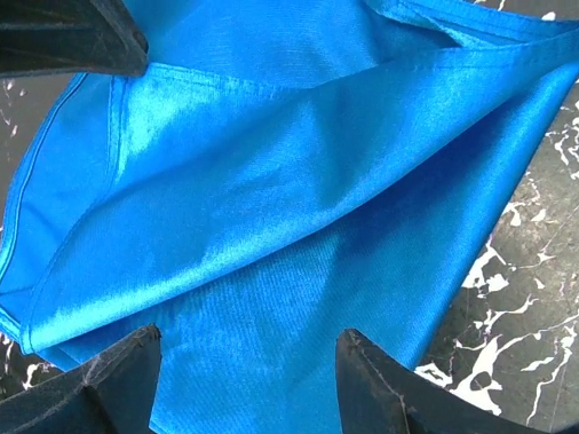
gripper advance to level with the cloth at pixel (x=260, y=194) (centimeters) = 8
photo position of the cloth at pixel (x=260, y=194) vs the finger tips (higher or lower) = higher
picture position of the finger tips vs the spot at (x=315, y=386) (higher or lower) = higher
